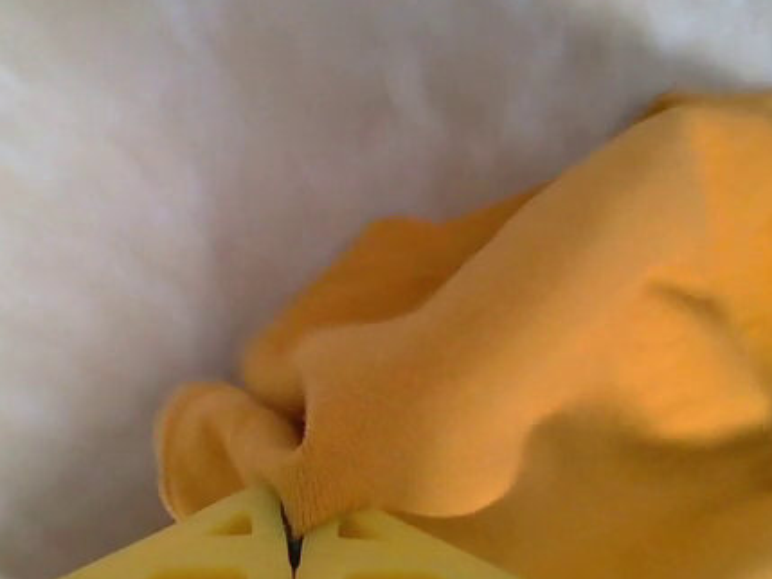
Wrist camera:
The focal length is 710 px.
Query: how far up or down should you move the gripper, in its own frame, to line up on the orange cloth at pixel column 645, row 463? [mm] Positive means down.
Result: 103
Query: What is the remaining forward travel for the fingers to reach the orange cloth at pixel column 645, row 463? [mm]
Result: 131
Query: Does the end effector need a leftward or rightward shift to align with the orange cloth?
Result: right
